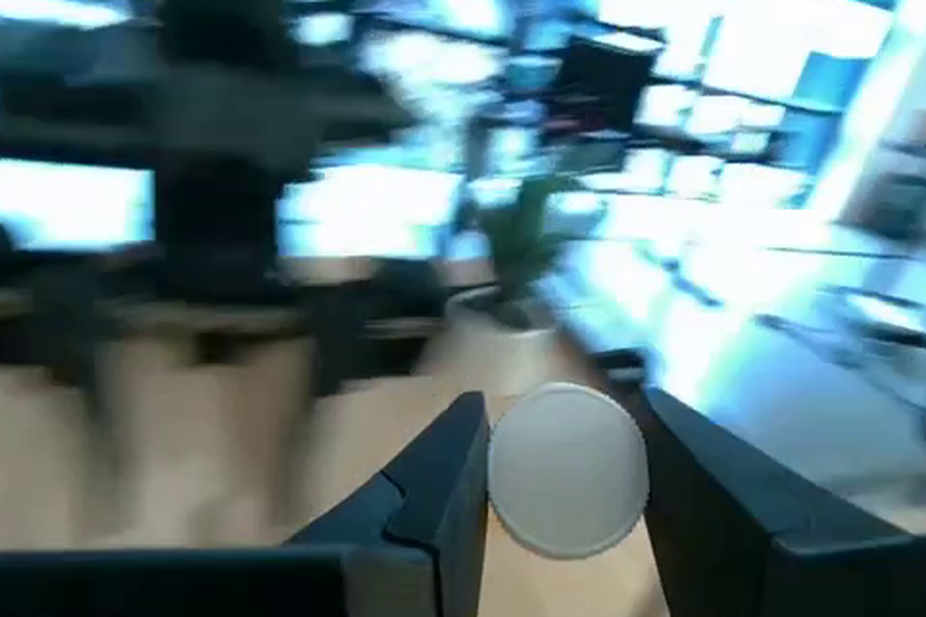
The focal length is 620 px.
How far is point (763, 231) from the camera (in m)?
3.881
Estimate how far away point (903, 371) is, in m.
3.171
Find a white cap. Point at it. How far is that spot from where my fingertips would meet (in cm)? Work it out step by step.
Where the fingertips would meet: at (566, 418), depth ≈ 10.9 cm
White cap: at (569, 468), depth ≈ 9.4 cm
Ahead = object depth - fingertip depth = 9.4 - 10.9 = -1.5 cm
Right of the fingertips ≈ -0.1 cm
Down from the fingertips ≈ 0.5 cm
Distance = √(ahead² + right² + down²) = √((-1.5)² + (-0.1)² + 0.5²) = 1.6 cm
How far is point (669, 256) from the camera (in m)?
3.748
